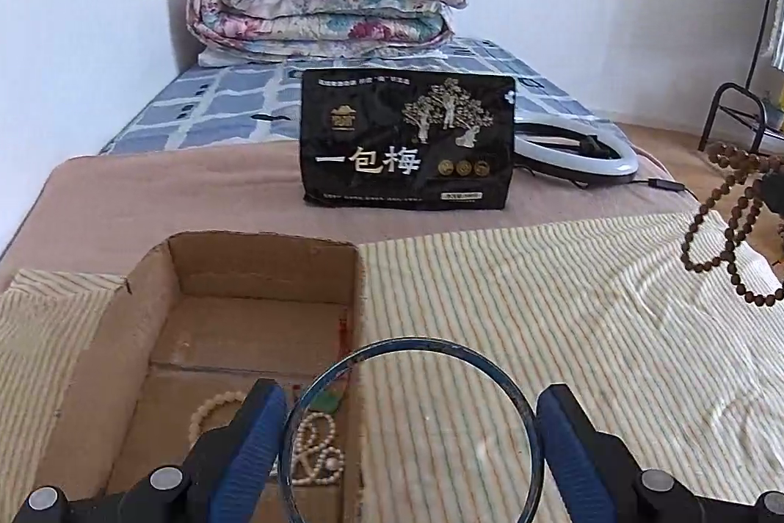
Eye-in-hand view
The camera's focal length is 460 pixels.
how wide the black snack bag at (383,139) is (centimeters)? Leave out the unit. 15.1
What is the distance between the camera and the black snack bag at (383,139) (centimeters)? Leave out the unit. 47.0
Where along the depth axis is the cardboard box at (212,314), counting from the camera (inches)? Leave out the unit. 13.5
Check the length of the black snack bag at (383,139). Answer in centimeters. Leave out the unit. 23.0
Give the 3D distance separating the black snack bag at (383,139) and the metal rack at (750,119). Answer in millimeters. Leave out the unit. 1999
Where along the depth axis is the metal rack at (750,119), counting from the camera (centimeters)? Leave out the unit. 154.3
